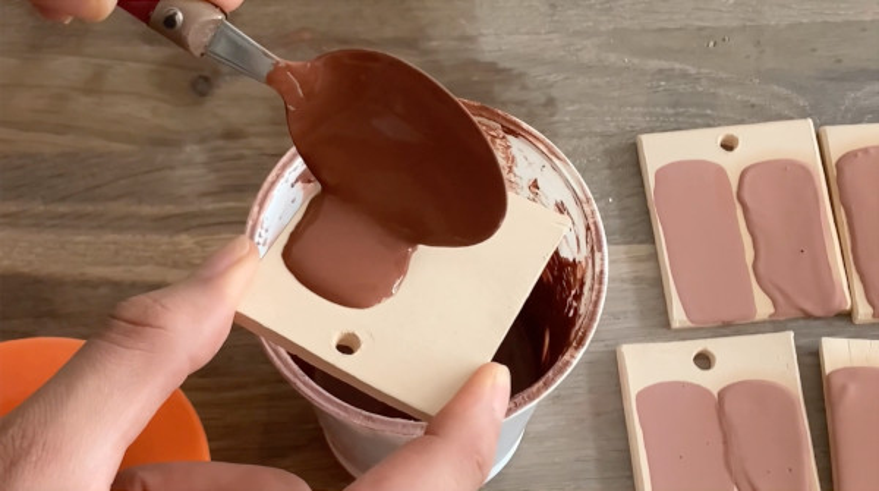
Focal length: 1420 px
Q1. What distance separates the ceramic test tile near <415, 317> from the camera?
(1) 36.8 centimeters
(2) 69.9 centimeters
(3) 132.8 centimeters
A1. (1)

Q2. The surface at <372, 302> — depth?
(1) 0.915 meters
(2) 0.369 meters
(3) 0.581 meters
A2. (2)

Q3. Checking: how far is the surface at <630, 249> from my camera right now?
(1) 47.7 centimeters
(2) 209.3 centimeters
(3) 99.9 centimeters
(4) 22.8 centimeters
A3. (1)

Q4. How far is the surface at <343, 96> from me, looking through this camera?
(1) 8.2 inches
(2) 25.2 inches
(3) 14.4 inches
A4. (3)

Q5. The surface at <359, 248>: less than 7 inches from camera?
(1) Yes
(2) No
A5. (2)

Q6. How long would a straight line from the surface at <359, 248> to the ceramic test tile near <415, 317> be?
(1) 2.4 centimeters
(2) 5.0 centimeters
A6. (1)

